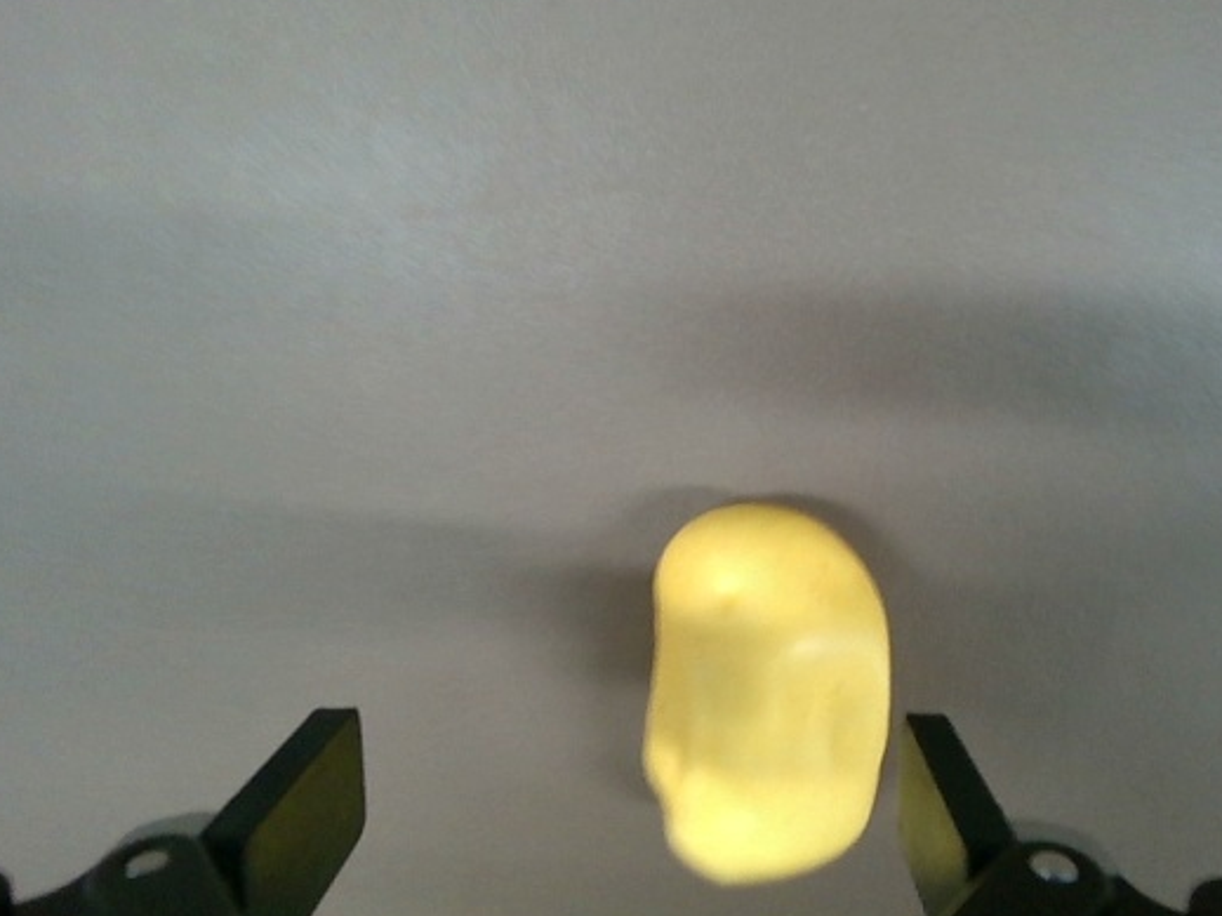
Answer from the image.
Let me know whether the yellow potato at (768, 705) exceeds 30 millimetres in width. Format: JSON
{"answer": true}
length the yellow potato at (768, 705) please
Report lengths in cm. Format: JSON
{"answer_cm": 8.0}
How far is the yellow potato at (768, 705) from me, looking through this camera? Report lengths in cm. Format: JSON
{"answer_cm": 18.7}
